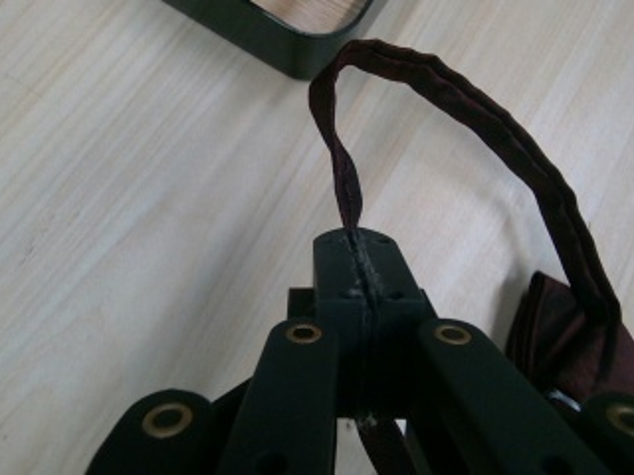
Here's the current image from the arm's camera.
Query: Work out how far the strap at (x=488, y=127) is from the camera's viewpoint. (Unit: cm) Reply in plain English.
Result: The strap at (x=488, y=127) appears at a camera distance of 17.9 cm.
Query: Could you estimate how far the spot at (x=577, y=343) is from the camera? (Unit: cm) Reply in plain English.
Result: Relative to the camera, the spot at (x=577, y=343) sits at a depth of 15.1 cm.
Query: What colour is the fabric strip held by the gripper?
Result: The fabric strip is a dark maroon-brown.
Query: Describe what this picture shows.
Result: A dark gripper holds a narrow strip of dark reddish fabric that loops over a pale wooden surface to a wider piece of similar fabric at the right, with part of a dark green rimmed object at the top.
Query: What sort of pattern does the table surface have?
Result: The table surface has a streaky wood grain pattern.
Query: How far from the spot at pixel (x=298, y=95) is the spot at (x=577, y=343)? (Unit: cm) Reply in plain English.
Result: The 3D distance between the spot at (x=577, y=343) and the spot at pixel (x=298, y=95) comes to 14.0 cm.
